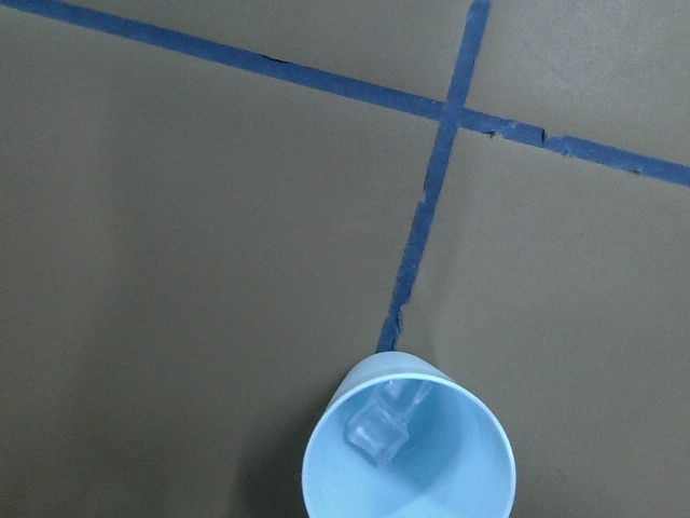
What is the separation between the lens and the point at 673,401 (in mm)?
257

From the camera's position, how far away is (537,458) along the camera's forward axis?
0.855 feet

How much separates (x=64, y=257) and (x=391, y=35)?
0.683ft

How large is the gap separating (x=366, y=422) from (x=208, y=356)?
9.0cm

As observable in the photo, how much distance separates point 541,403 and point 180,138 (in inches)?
9.20

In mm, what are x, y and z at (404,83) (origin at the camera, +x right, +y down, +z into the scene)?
(30, -89, 256)

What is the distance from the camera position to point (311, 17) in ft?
0.842

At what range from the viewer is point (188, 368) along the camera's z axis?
26.6 centimetres

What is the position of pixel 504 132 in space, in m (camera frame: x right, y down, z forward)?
(0.081, -0.064, 0.255)

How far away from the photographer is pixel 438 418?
25.2 centimetres

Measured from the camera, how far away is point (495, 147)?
10.08 inches

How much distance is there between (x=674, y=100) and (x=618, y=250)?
0.081 m

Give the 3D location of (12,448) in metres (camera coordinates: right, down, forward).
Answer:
(-0.182, 0.104, 0.270)

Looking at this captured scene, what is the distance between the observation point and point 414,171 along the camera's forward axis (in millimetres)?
258

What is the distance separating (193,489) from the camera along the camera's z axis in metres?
0.267

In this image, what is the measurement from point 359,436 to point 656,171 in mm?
203

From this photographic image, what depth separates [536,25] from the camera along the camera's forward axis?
0.830 feet
